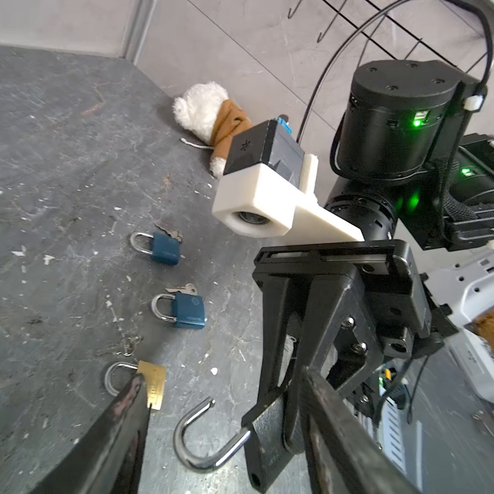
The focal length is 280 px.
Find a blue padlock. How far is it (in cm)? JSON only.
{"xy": [165, 245], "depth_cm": 35.5}
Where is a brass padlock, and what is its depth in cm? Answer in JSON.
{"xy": [154, 373], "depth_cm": 25.5}
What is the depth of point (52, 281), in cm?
26.5
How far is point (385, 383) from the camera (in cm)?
42.3
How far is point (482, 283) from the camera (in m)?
0.335
